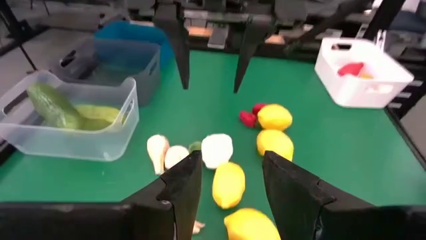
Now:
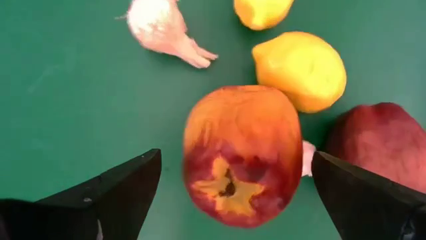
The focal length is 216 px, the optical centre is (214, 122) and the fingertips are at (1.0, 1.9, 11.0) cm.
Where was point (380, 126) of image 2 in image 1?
out of view
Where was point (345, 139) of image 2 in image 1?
out of view
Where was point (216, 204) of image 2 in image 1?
out of view
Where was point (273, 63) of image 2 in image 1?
[235, 229]
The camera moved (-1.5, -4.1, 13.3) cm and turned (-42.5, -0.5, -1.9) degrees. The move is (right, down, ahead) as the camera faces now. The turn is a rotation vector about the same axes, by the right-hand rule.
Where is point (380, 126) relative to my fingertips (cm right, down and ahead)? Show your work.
In image 1: out of view, so can't triangulate
Estimated depth ≈ 13.5 cm
Right of the camera = (x − centre x) × depth ÷ focal length = (380 − 214) × 13.5 ÷ 216 = 10.4 cm
Down from the camera = (y − centre y) × depth ÷ focal length = (126 − 122) × 13.5 ÷ 216 = 0.2 cm
Offset = (right, down, depth) − fingertips = (10.4, 0.2, 13.5) − (1.0, 1.9, 11.0) = (9.4, -1.7, 2.5) cm
Between the fingers? no
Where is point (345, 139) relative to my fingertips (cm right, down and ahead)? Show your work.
In image 1: out of view, so can't triangulate
Estimated depth ≈ 14.7 cm
Right of the camera = (x − centre x) × depth ÷ focal length = (345 − 214) × 14.7 ÷ 216 = 8.9 cm
Down from the camera = (y − centre y) × depth ÷ focal length = (139 − 122) × 14.7 ÷ 216 = 1.2 cm
Offset = (right, down, depth) − fingertips = (8.9, 1.2, 14.7) − (1.0, 1.9, 11.0) = (7.9, -0.7, 3.7) cm
Between the fingers? no
